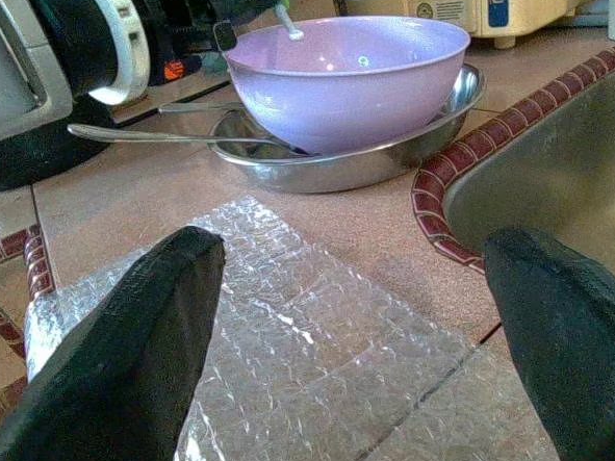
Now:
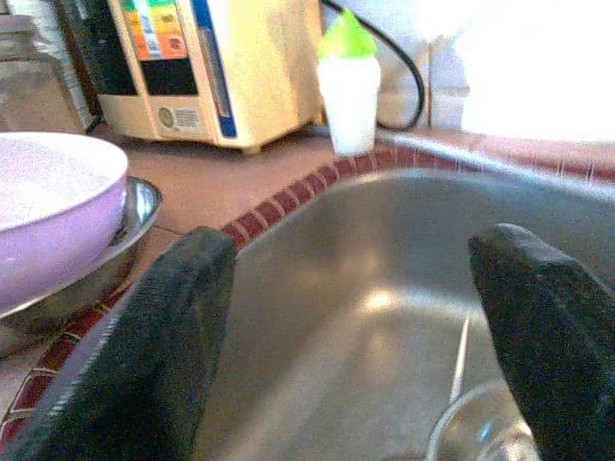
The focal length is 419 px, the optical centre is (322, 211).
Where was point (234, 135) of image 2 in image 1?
[505, 23]
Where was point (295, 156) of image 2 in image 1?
[559, 46]
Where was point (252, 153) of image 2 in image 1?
[506, 46]
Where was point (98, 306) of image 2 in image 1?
[439, 155]
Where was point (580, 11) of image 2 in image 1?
out of view
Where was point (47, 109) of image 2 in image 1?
[322, 10]
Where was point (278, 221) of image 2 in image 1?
[565, 101]
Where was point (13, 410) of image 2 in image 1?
[417, 211]
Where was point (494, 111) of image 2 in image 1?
out of view
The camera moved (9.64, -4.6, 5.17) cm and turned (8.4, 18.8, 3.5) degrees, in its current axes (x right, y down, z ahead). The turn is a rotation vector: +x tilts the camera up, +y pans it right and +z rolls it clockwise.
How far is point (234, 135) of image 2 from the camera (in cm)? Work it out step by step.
In image 1: (505, 23)
Lens distortion: small
Corrected for the turn = (505, 23) rotated by (-8.4, -18.8, -3.5) degrees = (344, 99)
Parallax in x = 344 - 234 = 110 px
Pixels from centre = 344 - 322 = 22 px
Depth = (focal length × move right - pixels from centre × move ahead) / parallax = (419 × 9.64 - 22 × 5.17) / 110 = (4039.16 - 113.74) / 110 = 3925.42 / 110 = 35.7 cm
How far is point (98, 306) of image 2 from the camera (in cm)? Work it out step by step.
In image 1: (439, 155)
Lens distortion: small
Corrected for the turn = (439, 155) rotated by (-8.4, -18.8, -3.5) degrees = (296, 216)
Parallax in x = 296 - 98 = 198 px
Pixels from centre = 296 - 322 = -26 px
Depth = (focal length × move right - pixels from centre × move ahead) / parallax = (419 × 9.64 - (-26) × 5.17) / 198 = (4039.16 - (-134.42)) / 198 = 4173.58 / 198 = 21.1 cm
